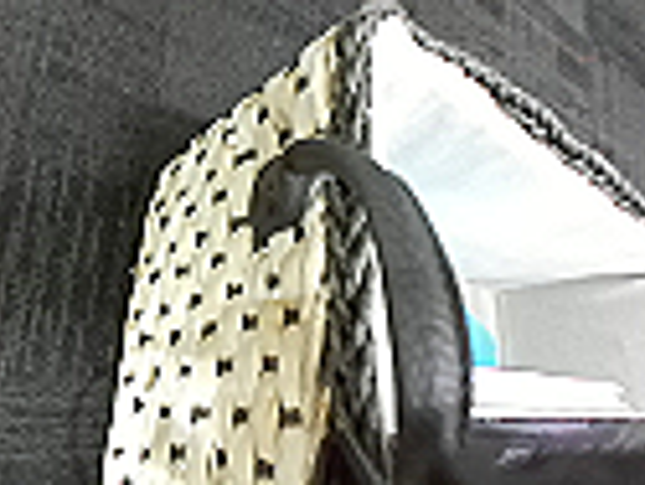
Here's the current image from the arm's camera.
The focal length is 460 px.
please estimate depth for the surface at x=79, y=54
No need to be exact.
roughly 33 cm
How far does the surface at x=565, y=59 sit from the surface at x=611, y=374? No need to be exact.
roughly 65 cm
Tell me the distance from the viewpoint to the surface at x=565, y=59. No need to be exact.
roughly 86 cm
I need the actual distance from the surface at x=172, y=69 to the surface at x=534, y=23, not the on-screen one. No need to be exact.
roughly 67 cm
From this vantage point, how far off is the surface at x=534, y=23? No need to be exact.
roughly 80 cm
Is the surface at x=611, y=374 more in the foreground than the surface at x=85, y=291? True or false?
false
